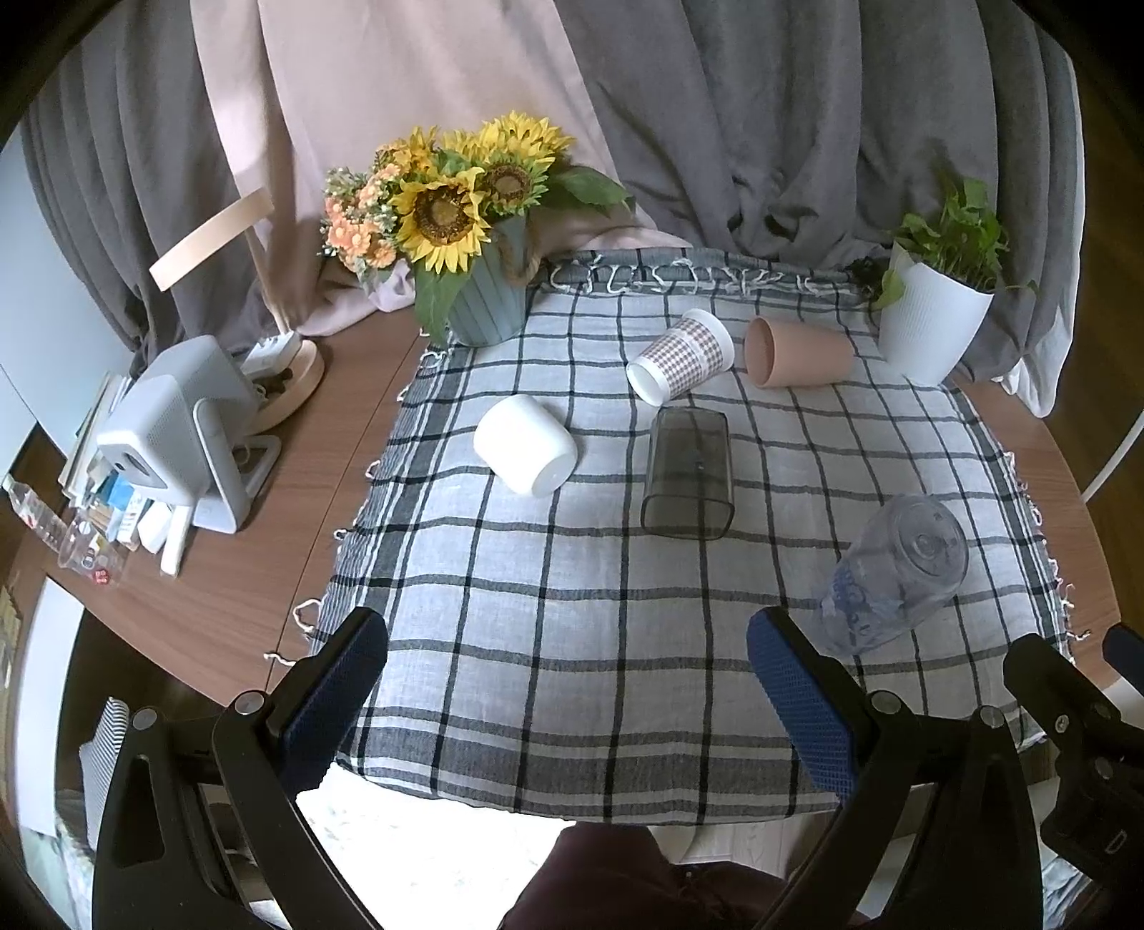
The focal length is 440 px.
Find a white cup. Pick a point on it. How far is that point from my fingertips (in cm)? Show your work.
Where the fingertips would meet: at (566, 600), depth: about 13.1 cm
White cup: at (518, 437), depth: about 33.4 cm
Forward = object depth - fingertip depth = 33.4 - 13.1 = 20.3 cm
Right of the fingertips: about -3.6 cm
Down from the fingertips: about -7.2 cm
Total distance = sqrt(forward^2 + right^2 + down^2) = sqrt(20.3^2 + (-3.6)^2 + (-7.2)^2) = 21.8 cm
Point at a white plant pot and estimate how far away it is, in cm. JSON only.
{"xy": [927, 330], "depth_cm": 35.0}
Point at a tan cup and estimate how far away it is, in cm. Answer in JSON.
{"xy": [784, 353], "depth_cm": 37.0}
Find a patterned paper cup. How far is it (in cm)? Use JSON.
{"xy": [697, 347], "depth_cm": 38.6}
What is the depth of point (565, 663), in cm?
28.3
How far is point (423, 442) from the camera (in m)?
0.426
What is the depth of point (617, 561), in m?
0.326
